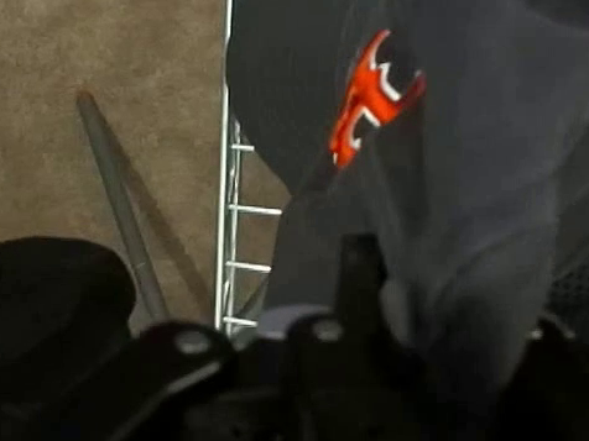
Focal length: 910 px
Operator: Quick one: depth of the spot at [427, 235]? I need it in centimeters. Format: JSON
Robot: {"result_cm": 13}
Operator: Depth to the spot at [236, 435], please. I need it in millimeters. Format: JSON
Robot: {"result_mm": 119}
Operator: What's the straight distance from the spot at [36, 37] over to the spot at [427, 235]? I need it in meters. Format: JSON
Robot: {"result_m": 1.49}
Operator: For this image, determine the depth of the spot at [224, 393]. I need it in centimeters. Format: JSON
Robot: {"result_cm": 12}
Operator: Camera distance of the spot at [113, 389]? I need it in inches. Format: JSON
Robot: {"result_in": 4}
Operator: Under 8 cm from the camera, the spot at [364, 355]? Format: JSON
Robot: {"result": false}
